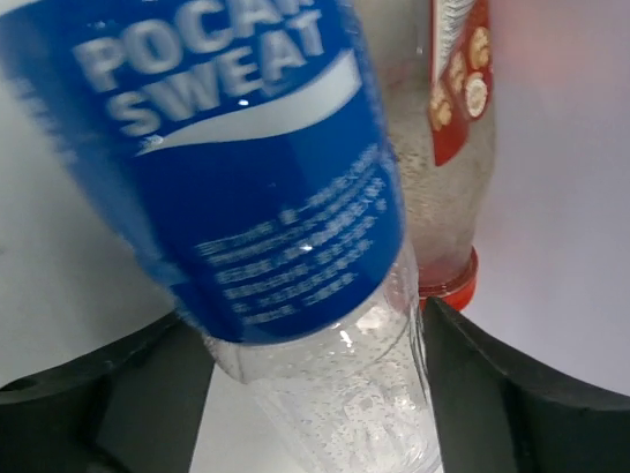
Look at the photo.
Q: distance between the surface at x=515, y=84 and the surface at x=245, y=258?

I'd say 11.8 centimeters.

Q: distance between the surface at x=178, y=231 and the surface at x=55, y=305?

I'd say 6.6 centimeters.

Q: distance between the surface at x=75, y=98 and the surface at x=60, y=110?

I'd say 0.3 centimeters.

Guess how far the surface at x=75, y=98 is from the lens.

It's 6.2 centimeters away.

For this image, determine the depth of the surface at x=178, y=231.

That's 7.0 centimeters.

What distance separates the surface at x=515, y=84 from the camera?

14.5 centimeters from the camera.

